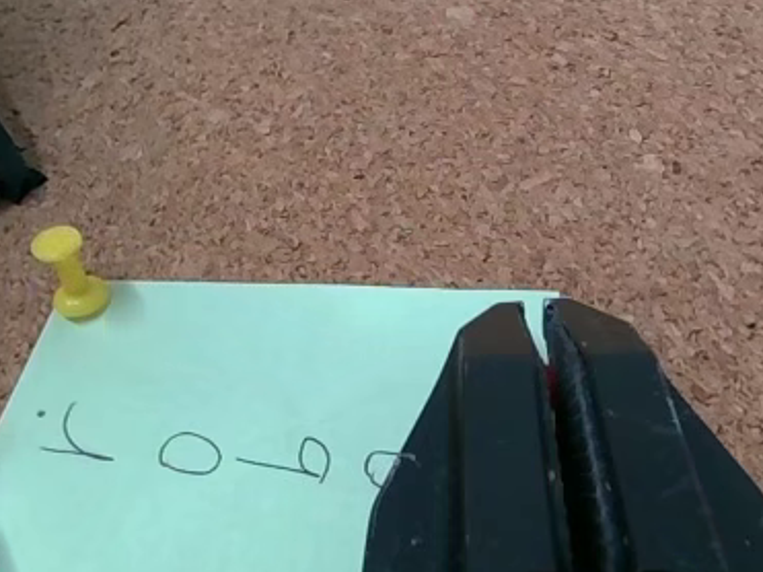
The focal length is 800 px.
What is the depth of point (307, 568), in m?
0.097
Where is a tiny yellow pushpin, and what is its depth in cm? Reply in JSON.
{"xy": [83, 295], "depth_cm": 12.1}
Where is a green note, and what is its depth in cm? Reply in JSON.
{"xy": [188, 459], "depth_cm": 10.7}
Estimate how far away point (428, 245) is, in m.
0.126
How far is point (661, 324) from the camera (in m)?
0.114
